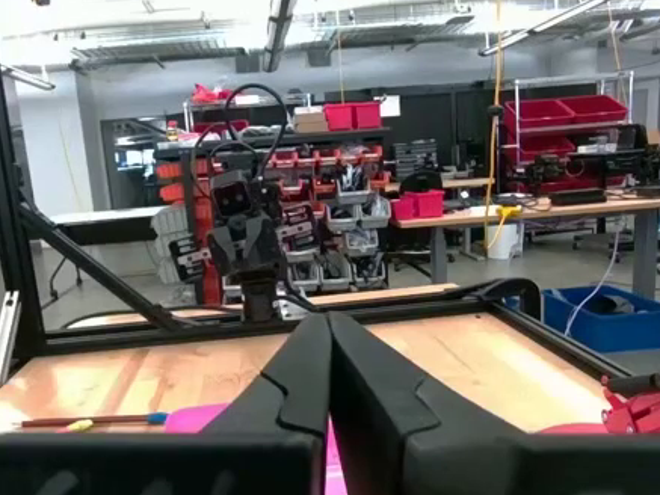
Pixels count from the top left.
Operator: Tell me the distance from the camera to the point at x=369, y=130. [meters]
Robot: 2.43m
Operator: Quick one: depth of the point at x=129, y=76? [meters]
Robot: 4.88m
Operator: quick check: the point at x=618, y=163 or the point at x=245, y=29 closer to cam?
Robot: the point at x=618, y=163
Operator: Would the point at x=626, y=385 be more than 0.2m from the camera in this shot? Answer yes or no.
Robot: yes
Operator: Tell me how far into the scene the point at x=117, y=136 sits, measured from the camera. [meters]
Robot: 4.90m
